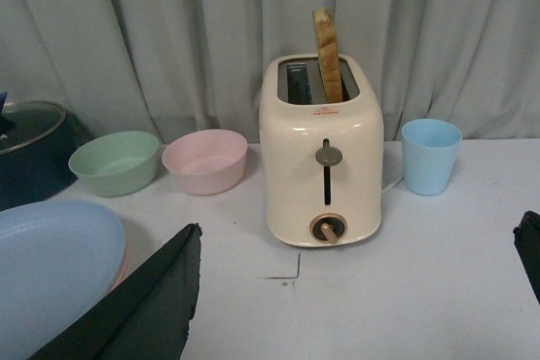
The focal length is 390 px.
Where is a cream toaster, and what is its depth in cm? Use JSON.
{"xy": [321, 146], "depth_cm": 36.8}
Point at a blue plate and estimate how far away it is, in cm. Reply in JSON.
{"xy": [61, 246], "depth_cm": 43.9}
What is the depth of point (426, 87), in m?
0.565
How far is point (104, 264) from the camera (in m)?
0.409
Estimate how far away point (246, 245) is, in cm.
44.5
